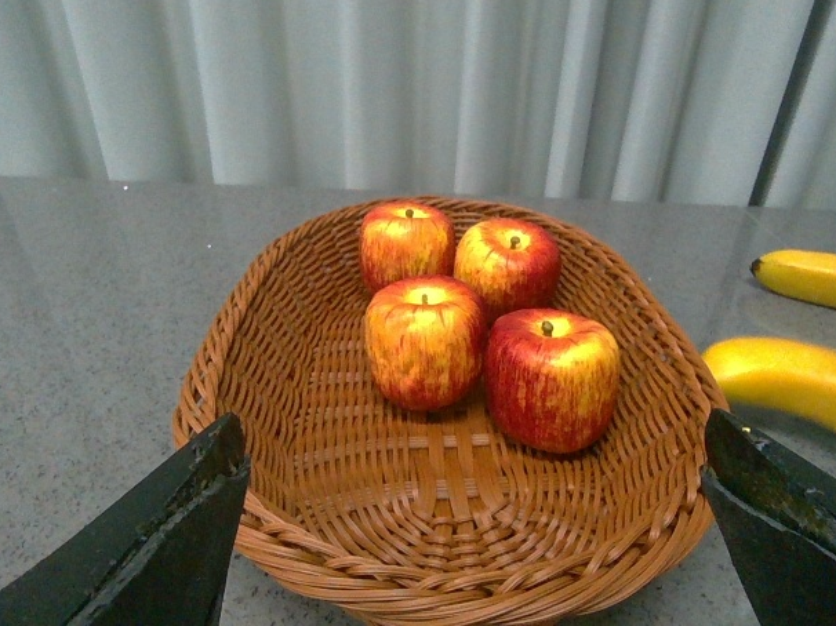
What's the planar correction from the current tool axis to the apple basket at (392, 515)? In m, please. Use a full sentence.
To line the gripper up with the apple basket at (392, 515) in its own frame, it should move 0.018 m to the left and 0.133 m down.

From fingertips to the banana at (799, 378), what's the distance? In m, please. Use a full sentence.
Right now, the banana at (799, 378) is 0.270 m from the gripper tips.

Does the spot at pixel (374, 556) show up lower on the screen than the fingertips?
Yes.

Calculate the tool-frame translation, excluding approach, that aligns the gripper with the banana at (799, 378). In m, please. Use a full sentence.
The alignment correction needed for the banana at (799, 378) in the tool frame is 0.195 m to the right and 0.109 m down.

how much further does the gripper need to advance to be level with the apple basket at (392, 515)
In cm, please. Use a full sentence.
The gripper's remaining advance to be level with the apple basket at (392, 515) is 8.6 cm.

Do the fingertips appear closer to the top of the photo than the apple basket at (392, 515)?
Yes.

